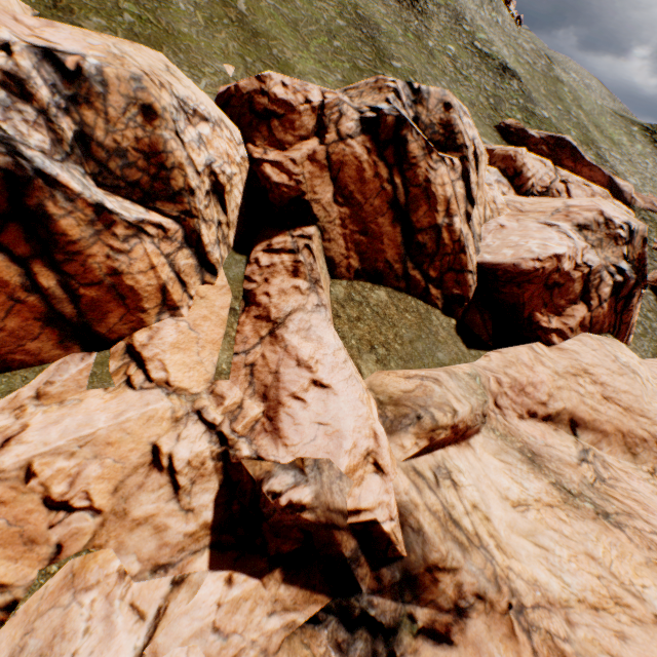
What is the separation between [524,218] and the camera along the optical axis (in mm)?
23469

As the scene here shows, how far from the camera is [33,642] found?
7.70 metres

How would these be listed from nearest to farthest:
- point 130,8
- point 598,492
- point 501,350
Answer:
point 598,492, point 501,350, point 130,8

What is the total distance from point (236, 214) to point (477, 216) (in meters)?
15.2

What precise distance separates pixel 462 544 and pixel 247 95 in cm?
2073

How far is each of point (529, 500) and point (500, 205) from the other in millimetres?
20130

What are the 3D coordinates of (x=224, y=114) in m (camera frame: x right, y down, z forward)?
(-5.08, -10.45, 16.03)

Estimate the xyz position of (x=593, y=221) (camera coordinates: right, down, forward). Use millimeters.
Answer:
(17431, -7047, 21578)

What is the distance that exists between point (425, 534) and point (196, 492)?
7.20 m

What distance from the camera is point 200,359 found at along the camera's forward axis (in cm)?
1248

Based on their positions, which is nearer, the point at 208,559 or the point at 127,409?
the point at 208,559

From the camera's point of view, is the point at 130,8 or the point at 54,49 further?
the point at 130,8

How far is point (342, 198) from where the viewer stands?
16594mm

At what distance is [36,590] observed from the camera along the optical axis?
834 cm

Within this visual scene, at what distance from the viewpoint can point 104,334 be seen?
1138 centimetres

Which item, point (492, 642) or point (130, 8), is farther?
point (130, 8)

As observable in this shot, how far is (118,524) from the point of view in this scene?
9406mm

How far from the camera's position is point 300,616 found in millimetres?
9336

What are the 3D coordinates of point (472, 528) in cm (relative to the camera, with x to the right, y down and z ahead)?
(480, 664, 1093)

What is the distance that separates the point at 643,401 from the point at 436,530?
15.8 m

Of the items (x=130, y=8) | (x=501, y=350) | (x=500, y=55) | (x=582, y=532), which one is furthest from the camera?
(x=500, y=55)

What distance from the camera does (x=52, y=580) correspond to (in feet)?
27.9

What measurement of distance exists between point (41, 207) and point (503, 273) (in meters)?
20.5
